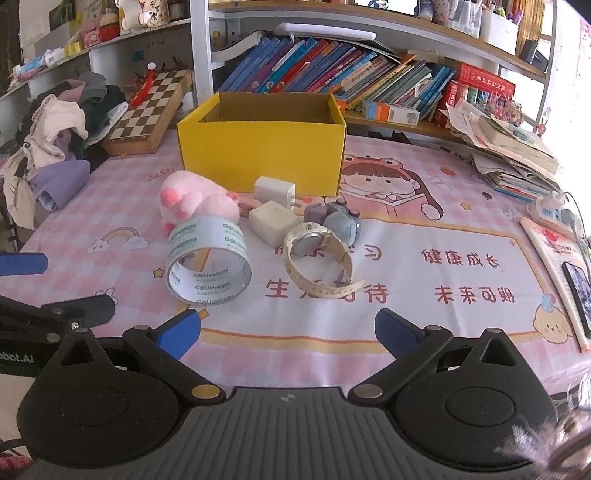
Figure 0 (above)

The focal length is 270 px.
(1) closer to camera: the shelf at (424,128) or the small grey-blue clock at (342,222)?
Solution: the small grey-blue clock
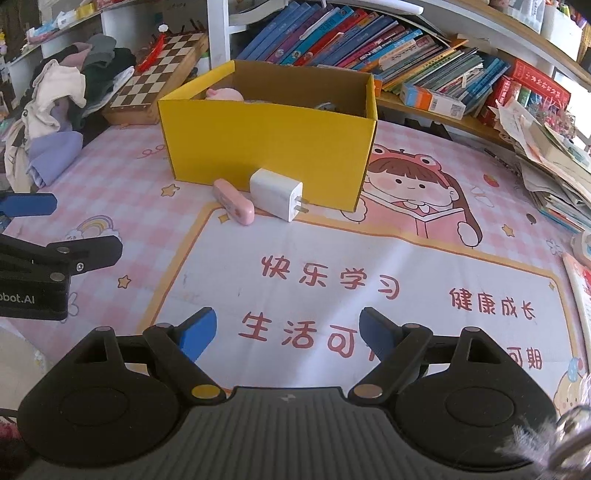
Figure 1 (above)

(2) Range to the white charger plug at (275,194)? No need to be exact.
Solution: around 28 cm
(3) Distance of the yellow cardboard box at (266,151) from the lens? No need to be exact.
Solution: around 28 cm
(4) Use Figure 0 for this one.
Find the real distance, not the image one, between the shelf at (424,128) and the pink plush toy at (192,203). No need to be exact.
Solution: around 62 cm
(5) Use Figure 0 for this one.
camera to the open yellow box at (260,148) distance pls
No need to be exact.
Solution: around 37 cm
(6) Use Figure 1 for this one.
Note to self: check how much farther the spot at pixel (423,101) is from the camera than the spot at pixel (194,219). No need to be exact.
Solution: around 17 cm
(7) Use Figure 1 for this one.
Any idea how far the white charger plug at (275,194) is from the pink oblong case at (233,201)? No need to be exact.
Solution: around 5 cm
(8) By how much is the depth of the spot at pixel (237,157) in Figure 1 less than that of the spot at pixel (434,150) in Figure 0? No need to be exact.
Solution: 31 cm
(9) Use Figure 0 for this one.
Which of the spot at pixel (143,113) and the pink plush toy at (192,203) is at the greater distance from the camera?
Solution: the spot at pixel (143,113)
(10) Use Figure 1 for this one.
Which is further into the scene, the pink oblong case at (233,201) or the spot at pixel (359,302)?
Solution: the pink oblong case at (233,201)
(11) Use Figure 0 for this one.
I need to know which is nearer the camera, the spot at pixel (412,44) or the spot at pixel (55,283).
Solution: the spot at pixel (55,283)
